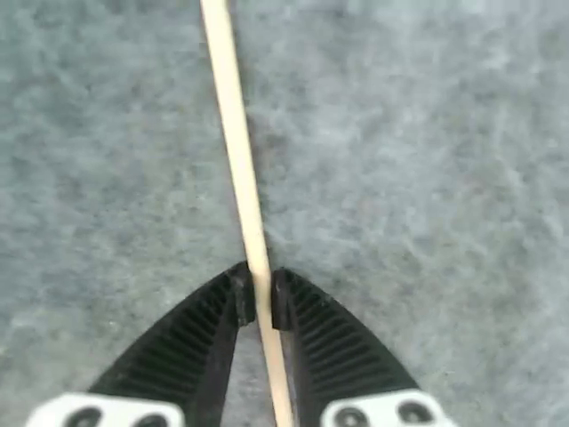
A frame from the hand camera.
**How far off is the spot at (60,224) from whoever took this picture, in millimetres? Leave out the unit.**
113

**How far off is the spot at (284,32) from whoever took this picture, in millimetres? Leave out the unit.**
95

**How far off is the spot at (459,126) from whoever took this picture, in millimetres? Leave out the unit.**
104

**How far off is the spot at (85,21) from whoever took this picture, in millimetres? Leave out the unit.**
93

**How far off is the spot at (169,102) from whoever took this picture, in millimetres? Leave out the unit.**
101

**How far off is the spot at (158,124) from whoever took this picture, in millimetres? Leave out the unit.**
103

